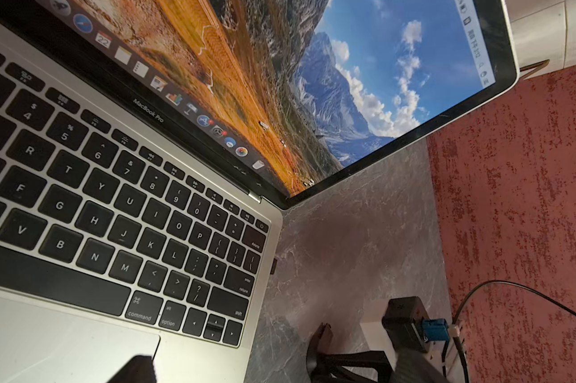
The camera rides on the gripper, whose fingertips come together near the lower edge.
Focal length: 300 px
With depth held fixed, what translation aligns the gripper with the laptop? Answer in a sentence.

To face the laptop head-on, the hand should translate 0.108 m to the left and 0.055 m up.

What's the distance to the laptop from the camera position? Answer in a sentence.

The depth of the laptop is 0.198 m.

